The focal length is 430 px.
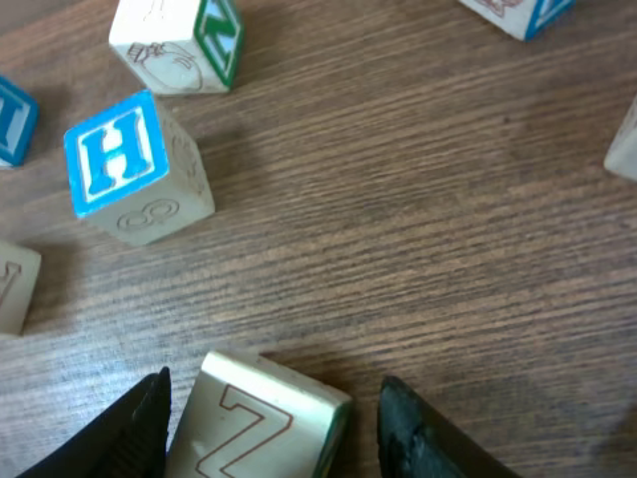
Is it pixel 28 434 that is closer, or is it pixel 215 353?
pixel 215 353

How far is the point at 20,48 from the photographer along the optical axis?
0.603 ft

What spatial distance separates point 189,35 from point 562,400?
139 mm

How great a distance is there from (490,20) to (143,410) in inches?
5.57

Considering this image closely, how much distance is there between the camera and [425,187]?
0.419 feet

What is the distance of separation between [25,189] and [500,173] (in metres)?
0.17

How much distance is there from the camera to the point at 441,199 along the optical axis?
12.6 cm

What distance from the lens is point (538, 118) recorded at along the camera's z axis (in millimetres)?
128

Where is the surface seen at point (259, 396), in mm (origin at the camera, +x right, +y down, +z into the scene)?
(-12, 32, 88)

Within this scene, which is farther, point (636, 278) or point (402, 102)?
point (402, 102)

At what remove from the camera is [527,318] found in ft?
0.37

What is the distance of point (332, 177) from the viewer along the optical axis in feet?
0.44

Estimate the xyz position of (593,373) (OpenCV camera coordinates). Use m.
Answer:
(0.064, 0.031, 0.106)

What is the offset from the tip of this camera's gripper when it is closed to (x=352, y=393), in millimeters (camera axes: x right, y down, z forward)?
(19, 6, 20)

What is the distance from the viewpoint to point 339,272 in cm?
12.5

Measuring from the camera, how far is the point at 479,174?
126 mm

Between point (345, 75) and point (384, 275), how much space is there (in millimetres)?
69

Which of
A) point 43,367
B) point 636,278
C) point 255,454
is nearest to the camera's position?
point 255,454

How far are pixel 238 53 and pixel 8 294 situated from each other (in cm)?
11.6

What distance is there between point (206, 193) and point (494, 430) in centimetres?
10.2

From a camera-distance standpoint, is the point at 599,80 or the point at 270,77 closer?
the point at 599,80

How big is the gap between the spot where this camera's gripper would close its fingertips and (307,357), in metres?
0.03

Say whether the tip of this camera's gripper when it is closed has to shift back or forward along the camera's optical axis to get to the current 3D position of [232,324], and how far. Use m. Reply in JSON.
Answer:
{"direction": "forward", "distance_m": 0.032}

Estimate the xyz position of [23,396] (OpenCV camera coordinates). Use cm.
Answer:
(-9.7, 5.2, 13.1)

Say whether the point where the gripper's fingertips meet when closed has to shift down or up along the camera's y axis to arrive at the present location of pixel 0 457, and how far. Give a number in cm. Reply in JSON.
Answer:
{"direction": "down", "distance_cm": 3.5}

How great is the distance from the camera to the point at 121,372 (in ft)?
0.42

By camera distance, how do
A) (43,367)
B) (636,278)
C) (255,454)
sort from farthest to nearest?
(43,367) → (636,278) → (255,454)
